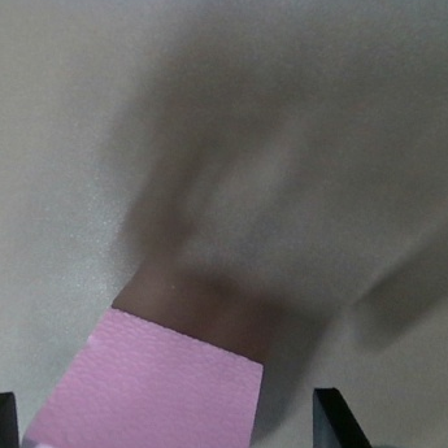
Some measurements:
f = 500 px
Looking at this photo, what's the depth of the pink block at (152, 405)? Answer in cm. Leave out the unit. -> 14.7
